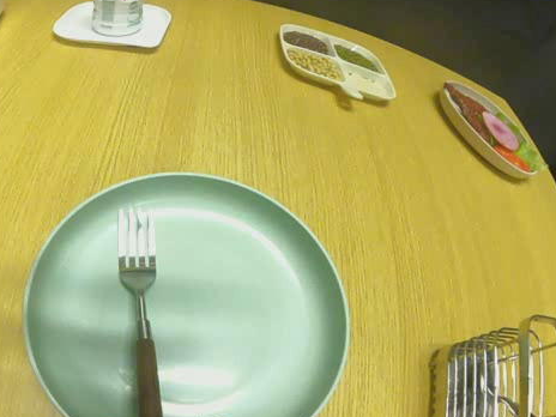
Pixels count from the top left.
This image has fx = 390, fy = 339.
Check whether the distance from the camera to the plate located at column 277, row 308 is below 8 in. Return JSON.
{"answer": false}
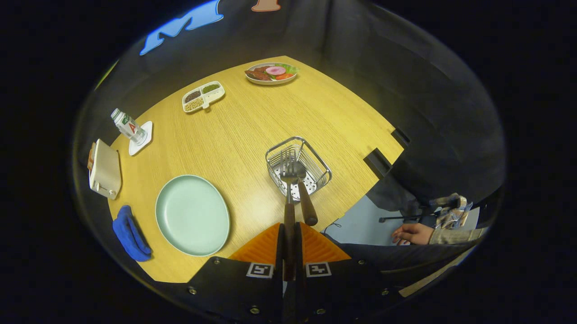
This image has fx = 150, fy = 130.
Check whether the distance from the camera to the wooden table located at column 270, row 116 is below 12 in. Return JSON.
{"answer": false}
